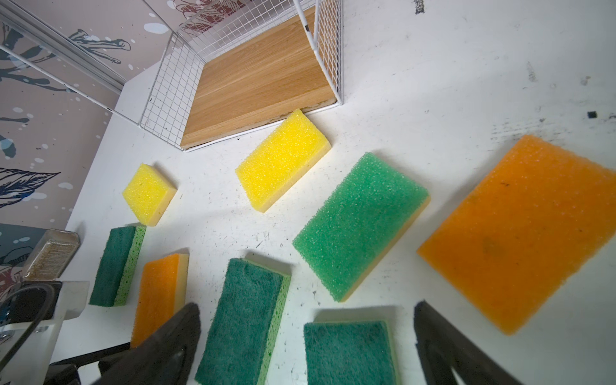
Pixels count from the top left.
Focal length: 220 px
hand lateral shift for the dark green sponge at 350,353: Right 3.4 cm
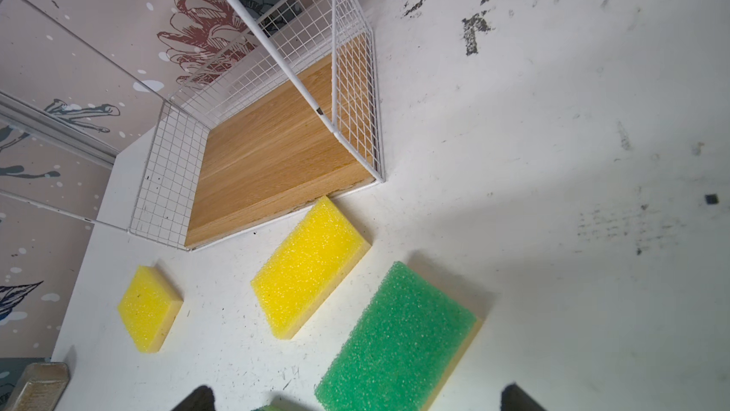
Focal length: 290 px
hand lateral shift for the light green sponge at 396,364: Right 2.8 cm
